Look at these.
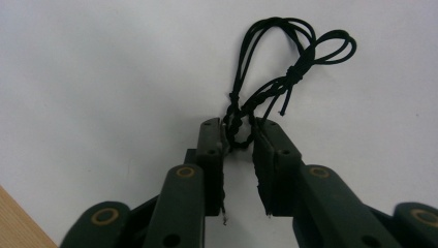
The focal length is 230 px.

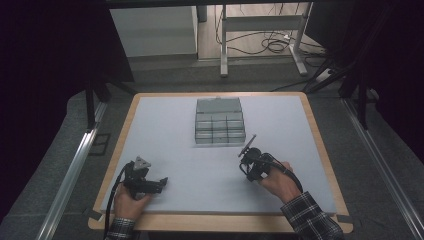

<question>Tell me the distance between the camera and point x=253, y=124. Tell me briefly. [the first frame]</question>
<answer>Point x=253, y=124 is at a depth of 102 mm.</answer>
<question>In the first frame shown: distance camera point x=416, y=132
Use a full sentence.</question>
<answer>The distance from the camera to point x=416, y=132 comes out to 109 mm.</answer>
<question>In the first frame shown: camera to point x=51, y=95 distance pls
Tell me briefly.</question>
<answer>From the lens, point x=51, y=95 is about 112 mm away.</answer>
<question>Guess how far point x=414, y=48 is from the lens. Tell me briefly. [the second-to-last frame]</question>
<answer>By my estimate, point x=414, y=48 is 105 mm from the camera.</answer>
